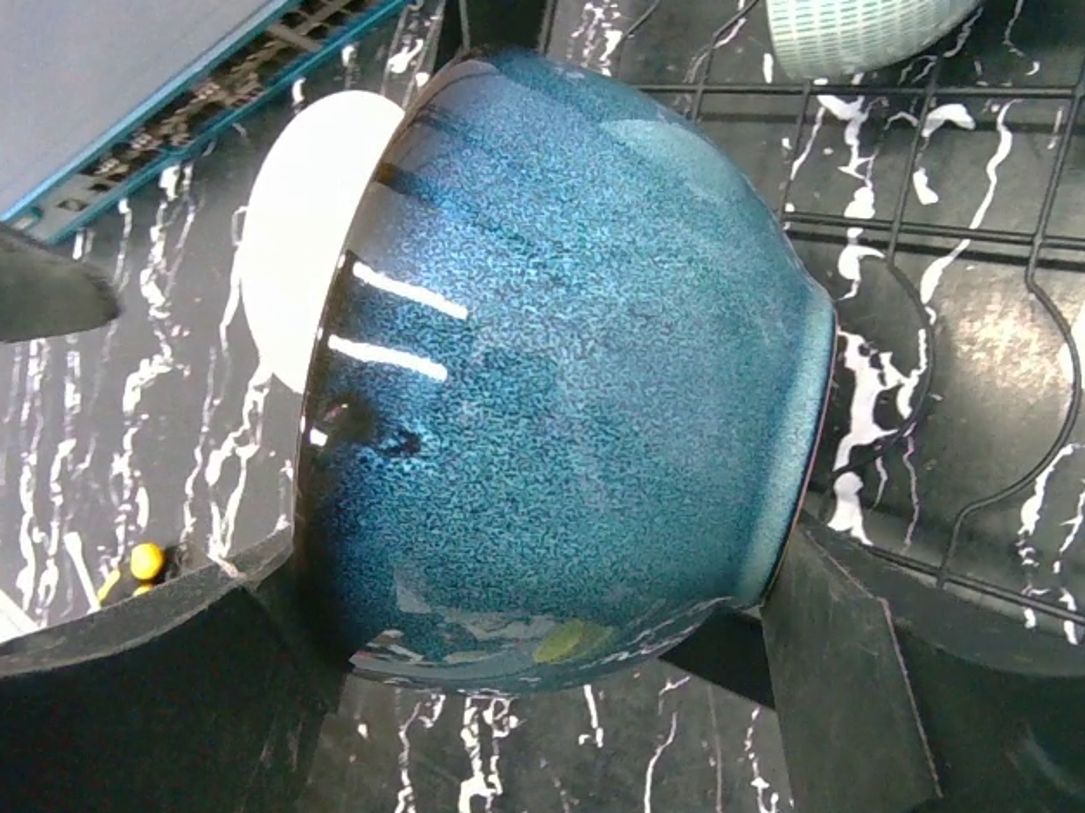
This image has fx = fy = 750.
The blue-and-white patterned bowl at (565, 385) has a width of 74 mm.
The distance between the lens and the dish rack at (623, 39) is 284 mm.
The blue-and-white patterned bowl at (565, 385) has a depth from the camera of 96 mm.
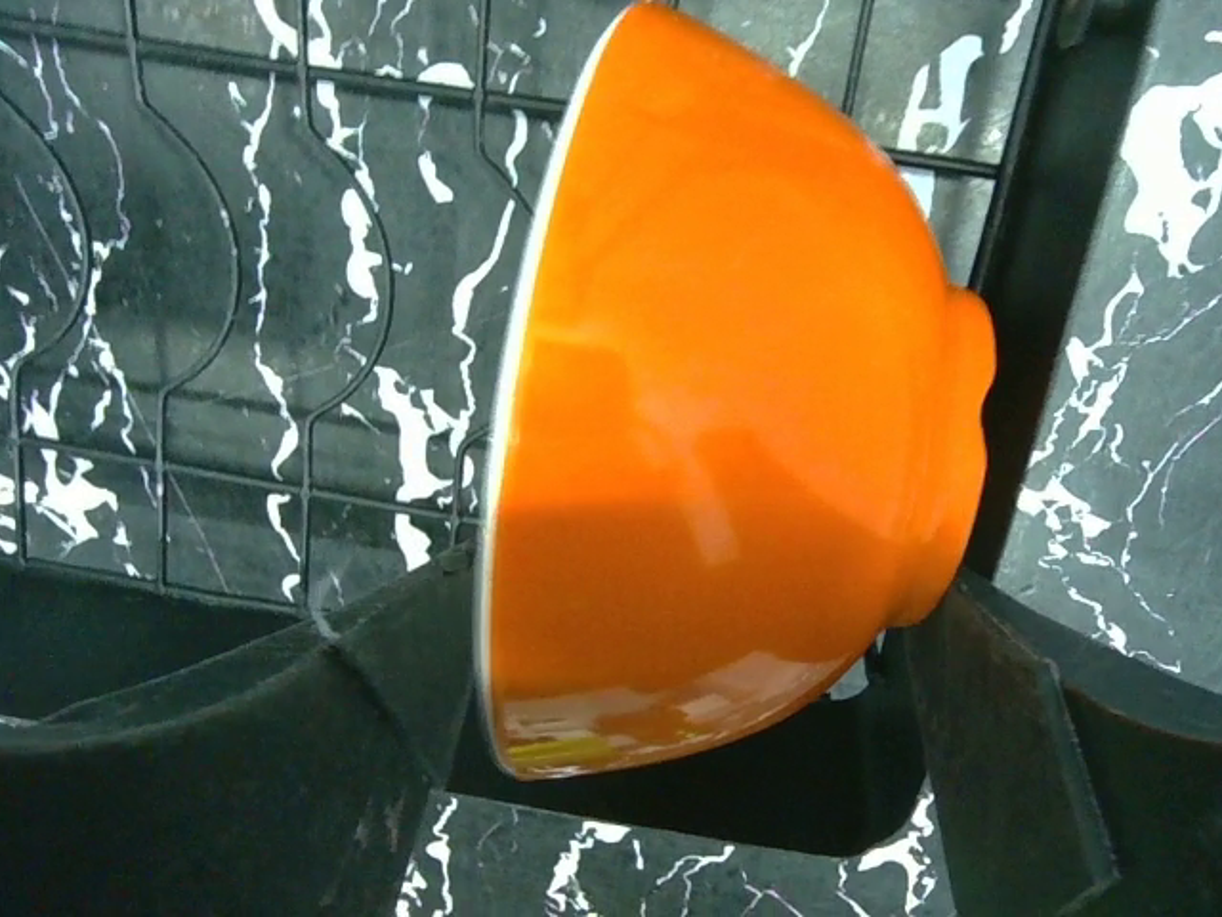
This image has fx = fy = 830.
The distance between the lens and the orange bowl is 98 mm.
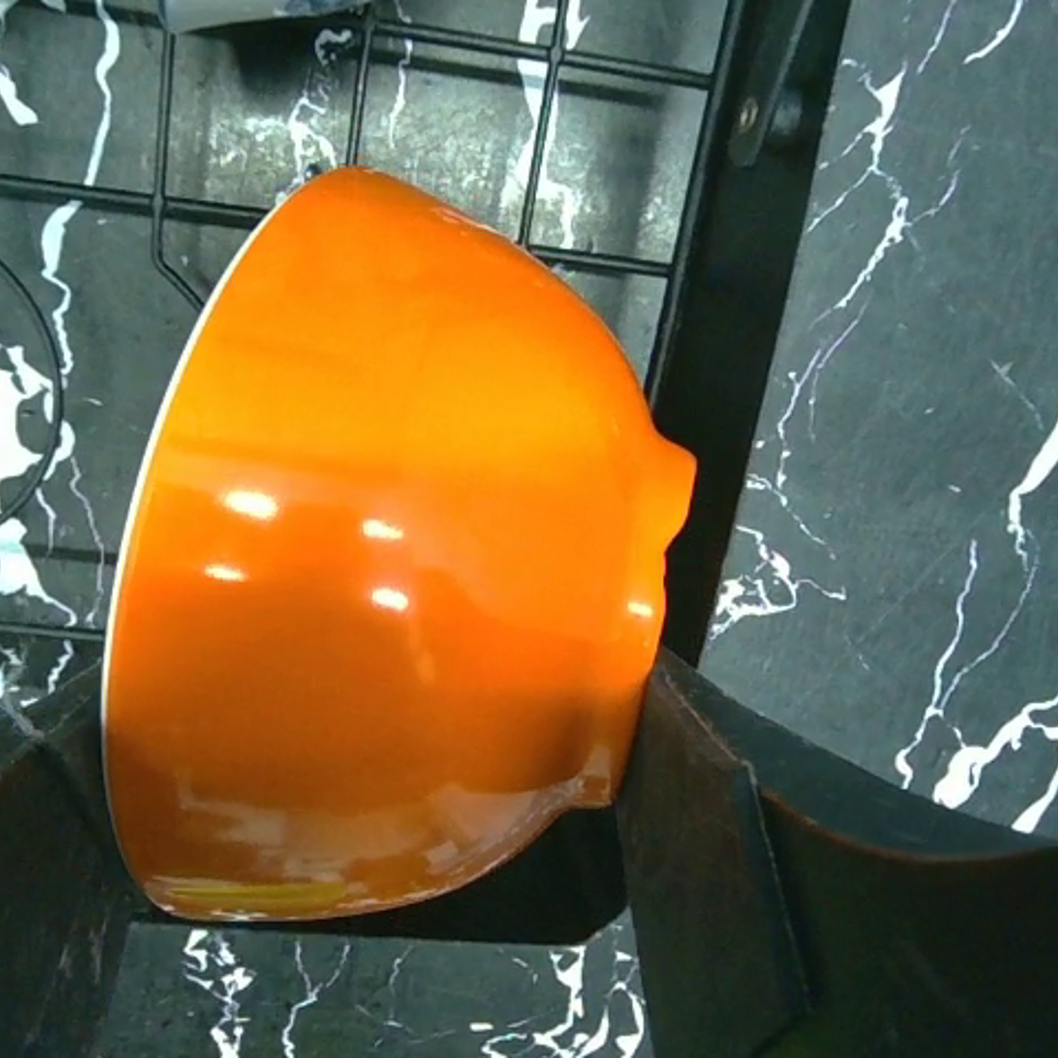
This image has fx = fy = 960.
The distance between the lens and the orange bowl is 102 mm.
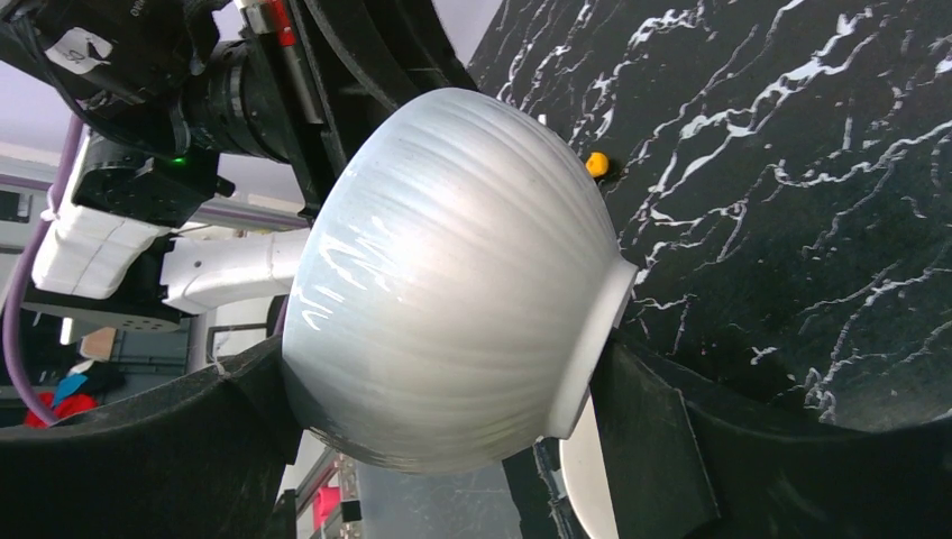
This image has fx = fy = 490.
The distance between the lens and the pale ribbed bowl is 105 mm.
